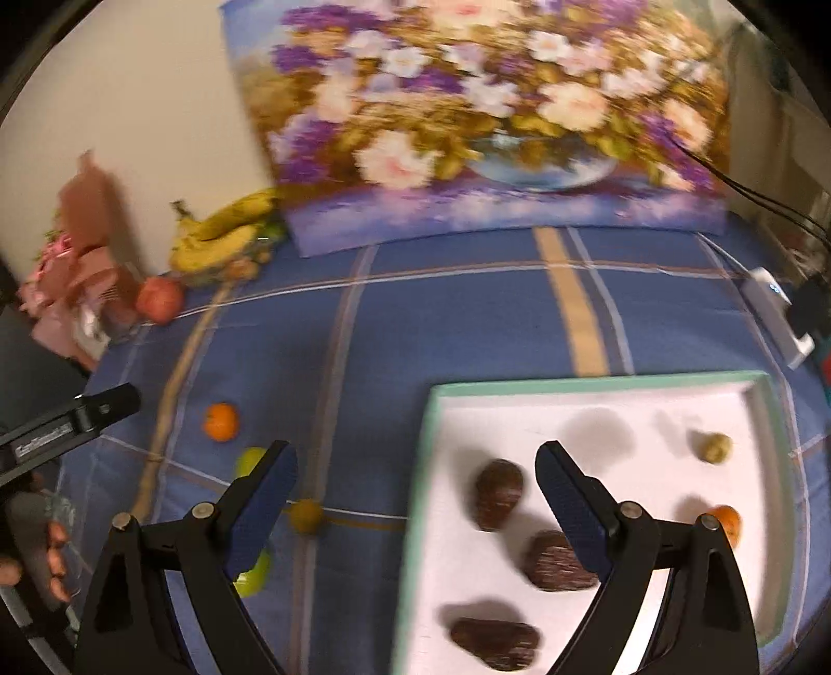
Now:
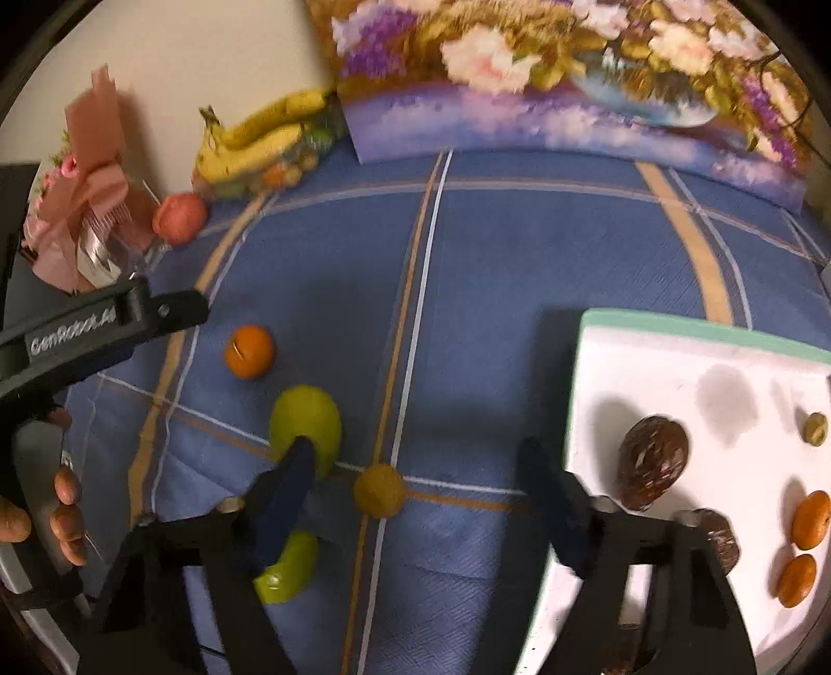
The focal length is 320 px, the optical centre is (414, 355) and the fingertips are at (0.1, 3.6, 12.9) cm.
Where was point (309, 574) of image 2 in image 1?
[263, 577]
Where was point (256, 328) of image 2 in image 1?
[226, 403]
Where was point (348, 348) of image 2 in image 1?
[291, 417]
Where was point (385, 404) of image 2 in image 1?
[315, 457]
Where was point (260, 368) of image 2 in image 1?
[229, 433]
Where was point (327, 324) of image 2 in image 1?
[276, 399]
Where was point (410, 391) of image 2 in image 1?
[332, 447]
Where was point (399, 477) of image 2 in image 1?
[322, 508]
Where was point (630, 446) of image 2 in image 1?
[471, 484]
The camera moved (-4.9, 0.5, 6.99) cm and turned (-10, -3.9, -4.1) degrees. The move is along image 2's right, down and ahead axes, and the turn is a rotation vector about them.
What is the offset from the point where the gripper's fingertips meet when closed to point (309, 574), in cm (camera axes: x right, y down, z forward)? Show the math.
In image 1: (263, 577)
Lens distortion: too large to triangulate
Depth by eye ≈ 12.7 cm
Right of the camera ≈ -5.3 cm
Down from the camera ≈ 11.0 cm
From the fingertips = (right, down, depth) - fingertips = (-5.3, 11.0, 12.7) - (0.1, 3.6, 12.9) = (-5.4, 7.4, -0.2) cm
Between the fingers? no
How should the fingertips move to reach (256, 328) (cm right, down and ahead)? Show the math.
In image 1: (226, 403)
Lens distortion: too large to triangulate
Depth by eye ≈ 19.6 cm
Right of the camera ≈ -10.6 cm
Down from the camera ≈ -1.9 cm
From the fingertips = (right, down, depth) - fingertips = (-10.6, -1.9, 19.6) - (0.1, 3.6, 12.9) = (-10.7, -5.5, 6.7) cm
Between the fingers? no
